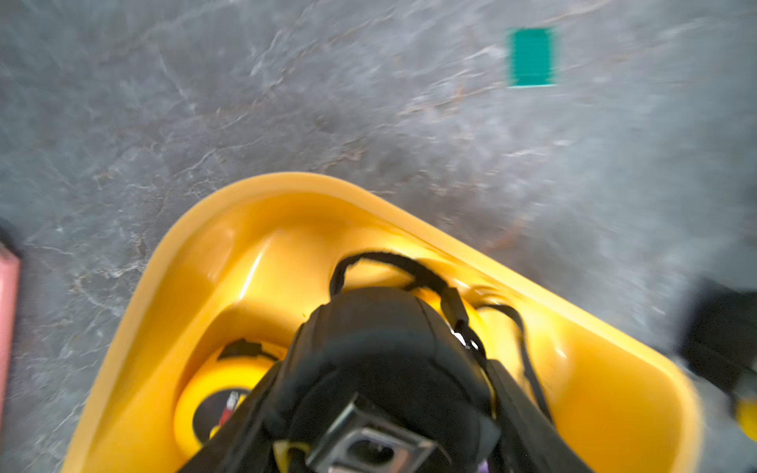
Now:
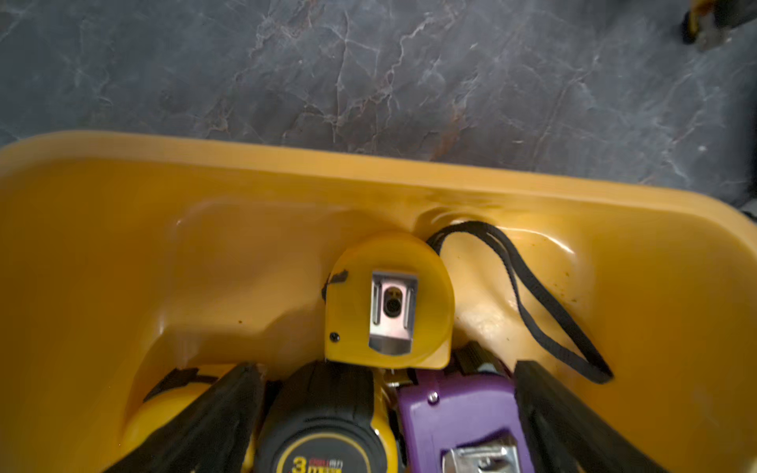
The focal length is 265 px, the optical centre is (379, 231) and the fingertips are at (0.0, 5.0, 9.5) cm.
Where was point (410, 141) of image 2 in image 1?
[484, 228]
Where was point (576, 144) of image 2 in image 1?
[587, 276]
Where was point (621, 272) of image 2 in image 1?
[592, 381]
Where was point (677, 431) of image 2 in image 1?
out of view
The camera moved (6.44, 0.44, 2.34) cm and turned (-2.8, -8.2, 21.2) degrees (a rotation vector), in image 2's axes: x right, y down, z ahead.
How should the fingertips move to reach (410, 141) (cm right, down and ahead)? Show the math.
Same point in image 1: (484, 228)
Lens distortion: small
With the camera's turn undone = (484, 228) rotated by (2.8, 8.2, -21.2) degrees = (519, 167)
Parallax in x = 519 - 410 = 109 px
Pixels from centre = 519 - 379 = 140 px
Depth = (focal length * move right - pixels from centre * move ahead) / parallax = (265 * 6.44 - 140 * 2.34) / 109 = (1706.6 - 327.6) / 109 = 1379 / 109 = 12.7 cm
Right of the camera ~ 1.5 cm
Down from the camera ~ -4.0 cm
Offset = (right, down, depth) - fingertips = (1.5, -4.0, 12.7) - (0.0, 5.0, 9.5) = (1.5, -9.0, 3.2) cm
Would closing now pinch that exact spot? no
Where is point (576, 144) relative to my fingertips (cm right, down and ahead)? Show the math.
Same point in image 1: (587, 276)
Lens distortion: small
With the camera's turn undone = (587, 276) rotated by (2.8, 8.2, -21.2) degrees = (656, 172)
Parallax in x = 656 - 576 = 80 px
Pixels from centre = 656 - 379 = 277 px
Depth = (focal length * move right - pixels from centre * move ahead) / parallax = (265 * 6.44 - 277 * 2.34) / 80 = (1706.6 - 648.18) / 80 = 1058.42 / 80 = 13.2 cm
Right of the camera ~ 9.8 cm
Down from the camera ~ -4.1 cm
Offset = (right, down, depth) - fingertips = (9.8, -4.1, 13.2) - (0.0, 5.0, 9.5) = (9.8, -9.1, 3.7) cm
Would closing now pinch that exact spot? no
